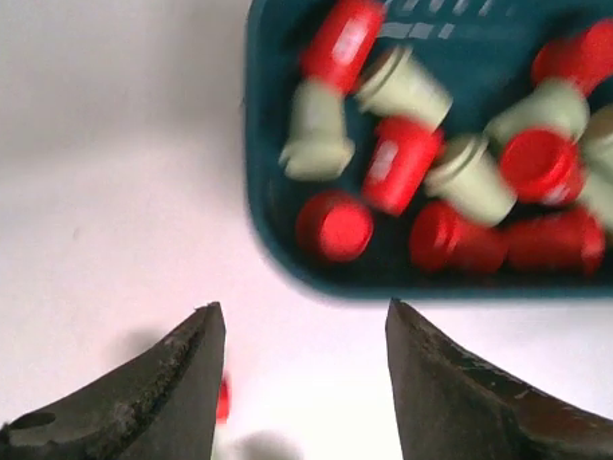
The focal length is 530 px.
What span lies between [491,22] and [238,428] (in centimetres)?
26.6

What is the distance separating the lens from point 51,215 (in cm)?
27.1

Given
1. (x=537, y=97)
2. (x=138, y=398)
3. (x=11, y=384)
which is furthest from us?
(x=537, y=97)

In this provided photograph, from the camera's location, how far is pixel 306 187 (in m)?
0.29

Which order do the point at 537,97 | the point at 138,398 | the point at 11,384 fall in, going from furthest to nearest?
1. the point at 537,97
2. the point at 11,384
3. the point at 138,398

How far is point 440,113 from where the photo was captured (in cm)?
28.0

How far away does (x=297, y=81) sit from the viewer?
0.951ft

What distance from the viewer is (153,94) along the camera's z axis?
0.927 feet

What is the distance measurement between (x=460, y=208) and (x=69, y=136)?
21.2 centimetres

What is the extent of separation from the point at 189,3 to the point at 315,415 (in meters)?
0.24

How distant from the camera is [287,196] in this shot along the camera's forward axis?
0.29m

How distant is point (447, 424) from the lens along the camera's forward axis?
9.0 cm

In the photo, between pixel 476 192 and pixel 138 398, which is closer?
pixel 138 398

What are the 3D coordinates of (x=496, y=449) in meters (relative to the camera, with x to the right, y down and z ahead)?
(0.025, 0.029, 0.070)

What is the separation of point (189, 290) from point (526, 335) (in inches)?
7.61

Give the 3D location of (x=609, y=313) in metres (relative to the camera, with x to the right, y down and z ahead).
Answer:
(0.177, 0.049, 0.318)

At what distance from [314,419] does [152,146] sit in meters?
0.17

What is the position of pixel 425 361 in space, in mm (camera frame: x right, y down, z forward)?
(23, 26, 103)

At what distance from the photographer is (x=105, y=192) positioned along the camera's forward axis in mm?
276

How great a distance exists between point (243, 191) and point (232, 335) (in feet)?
0.26

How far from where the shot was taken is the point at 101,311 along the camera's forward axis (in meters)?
0.27

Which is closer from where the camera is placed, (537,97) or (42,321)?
(42,321)
